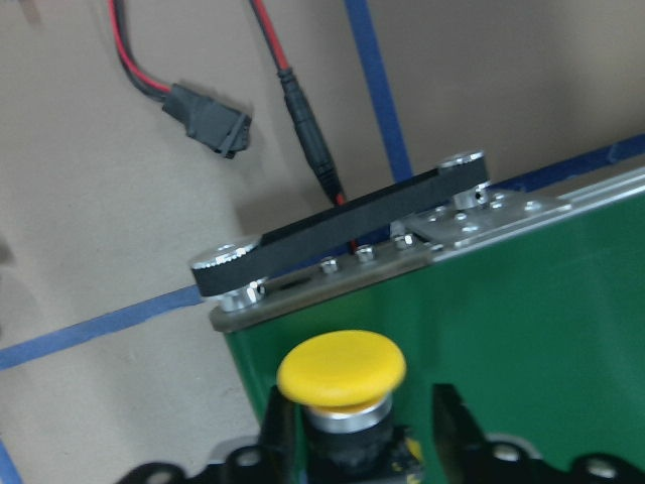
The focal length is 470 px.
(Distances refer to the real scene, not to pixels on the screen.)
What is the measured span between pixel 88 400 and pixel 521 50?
0.276m

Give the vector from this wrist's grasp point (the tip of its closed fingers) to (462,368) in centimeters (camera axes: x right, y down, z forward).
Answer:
(3.9, -1.1, 1.5)

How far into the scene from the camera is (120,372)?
0.775ft

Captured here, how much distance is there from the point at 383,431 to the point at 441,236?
75 millimetres

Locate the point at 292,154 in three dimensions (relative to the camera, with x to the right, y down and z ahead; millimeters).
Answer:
(-15, -42, 223)

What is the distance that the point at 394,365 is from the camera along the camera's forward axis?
5.51 inches

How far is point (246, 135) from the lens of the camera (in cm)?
21.3

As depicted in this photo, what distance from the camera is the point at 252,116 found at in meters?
0.218

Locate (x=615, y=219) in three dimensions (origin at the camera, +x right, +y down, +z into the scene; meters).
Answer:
(0.106, -0.009, 0.170)

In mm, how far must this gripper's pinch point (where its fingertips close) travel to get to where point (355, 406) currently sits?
26

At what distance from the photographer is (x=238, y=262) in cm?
15.9

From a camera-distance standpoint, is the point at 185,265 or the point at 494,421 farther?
the point at 185,265

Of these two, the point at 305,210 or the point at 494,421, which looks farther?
the point at 305,210

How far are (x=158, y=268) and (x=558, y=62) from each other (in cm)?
22.0

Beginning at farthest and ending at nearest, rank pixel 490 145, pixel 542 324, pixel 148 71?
pixel 490 145 > pixel 148 71 > pixel 542 324

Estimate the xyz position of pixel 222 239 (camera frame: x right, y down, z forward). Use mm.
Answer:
(-50, -2, 228)

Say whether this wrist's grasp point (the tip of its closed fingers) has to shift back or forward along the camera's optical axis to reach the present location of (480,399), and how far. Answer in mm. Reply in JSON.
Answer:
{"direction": "forward", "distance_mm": 19}

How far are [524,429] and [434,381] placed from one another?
44mm

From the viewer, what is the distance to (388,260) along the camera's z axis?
166 millimetres

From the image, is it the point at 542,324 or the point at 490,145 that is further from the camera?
the point at 490,145

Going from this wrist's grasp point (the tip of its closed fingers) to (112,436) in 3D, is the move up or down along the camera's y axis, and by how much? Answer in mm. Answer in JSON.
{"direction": "down", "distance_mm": 43}

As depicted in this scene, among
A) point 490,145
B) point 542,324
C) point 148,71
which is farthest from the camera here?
point 490,145

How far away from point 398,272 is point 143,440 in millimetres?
173

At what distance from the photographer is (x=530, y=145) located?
0.234 meters

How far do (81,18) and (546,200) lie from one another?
20.8cm

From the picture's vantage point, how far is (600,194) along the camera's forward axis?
0.175 metres

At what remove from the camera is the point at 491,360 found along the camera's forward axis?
17.6 cm
